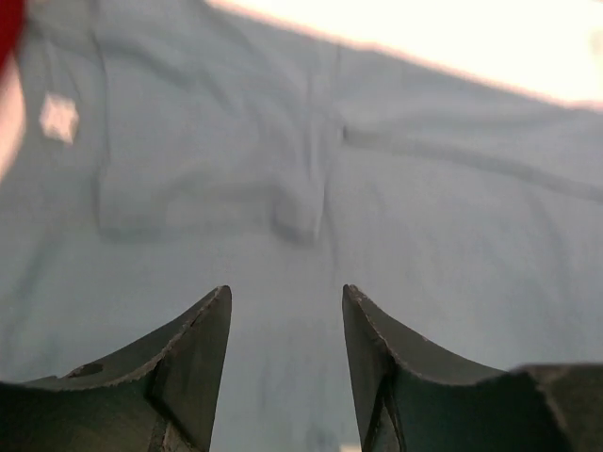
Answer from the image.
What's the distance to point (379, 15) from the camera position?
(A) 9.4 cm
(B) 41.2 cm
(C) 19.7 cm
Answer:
B
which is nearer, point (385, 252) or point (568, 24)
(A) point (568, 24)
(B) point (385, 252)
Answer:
B
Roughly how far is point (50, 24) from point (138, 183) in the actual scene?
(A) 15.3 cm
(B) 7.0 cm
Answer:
A
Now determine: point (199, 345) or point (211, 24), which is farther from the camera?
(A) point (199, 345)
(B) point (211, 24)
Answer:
B
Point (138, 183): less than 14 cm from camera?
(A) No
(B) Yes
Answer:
A
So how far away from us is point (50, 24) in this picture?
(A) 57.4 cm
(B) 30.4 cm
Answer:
B
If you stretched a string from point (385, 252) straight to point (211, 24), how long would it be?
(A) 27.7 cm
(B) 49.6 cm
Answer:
A
